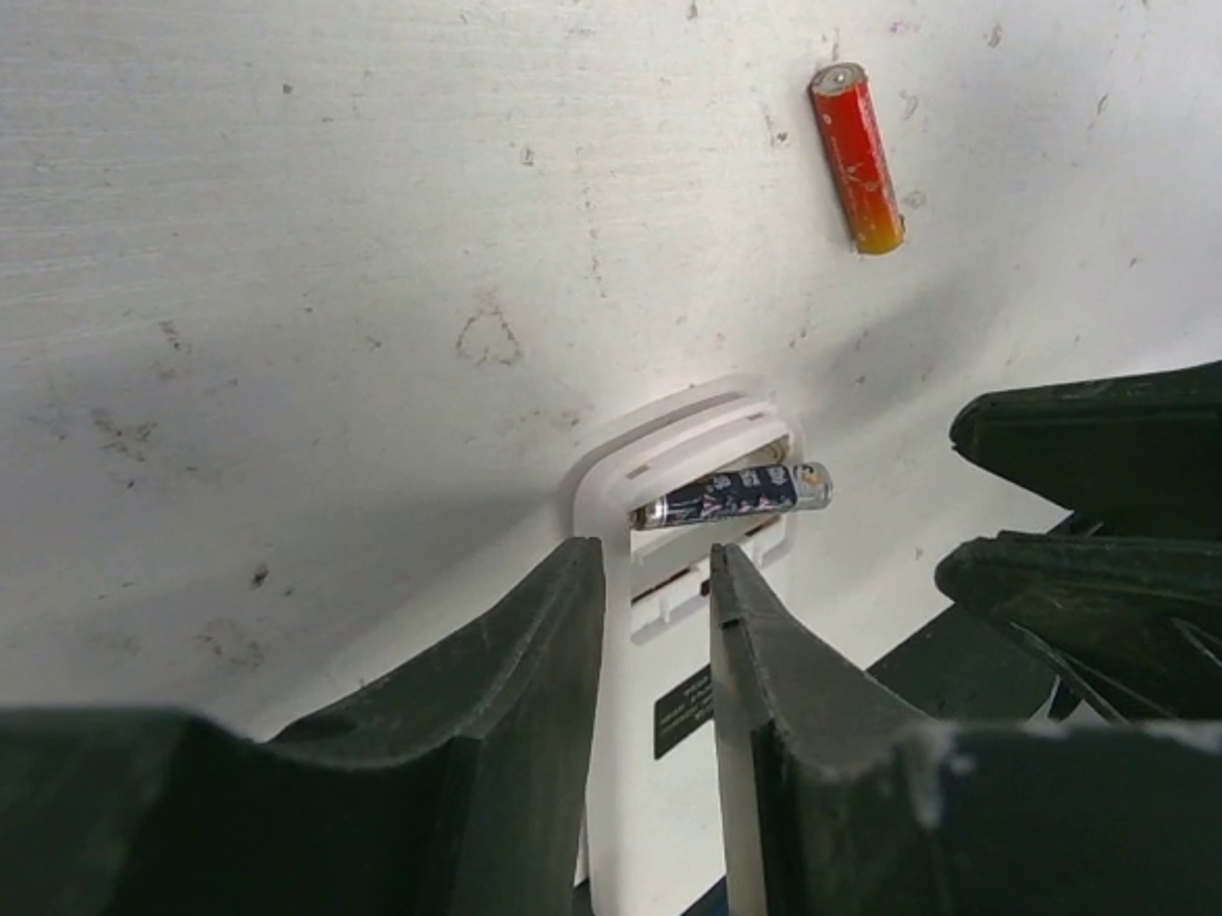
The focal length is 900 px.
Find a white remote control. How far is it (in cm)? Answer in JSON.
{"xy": [654, 819], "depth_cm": 22.0}
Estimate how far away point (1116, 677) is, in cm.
15.9
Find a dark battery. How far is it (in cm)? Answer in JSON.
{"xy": [733, 494], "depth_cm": 17.5}
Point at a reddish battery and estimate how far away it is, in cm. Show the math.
Location: (856, 155)
Endpoints: (833, 66), (880, 251)
Size in pixels = sqrt((880 - 833)**2 + (251 - 66)**2) = 191 px
True size ~ 4.2 cm
Depth = focal length * true size / size in pixels = 900 * 4.2 / 191 = 19.8 cm
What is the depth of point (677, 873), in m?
0.243
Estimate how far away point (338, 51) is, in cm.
11.1
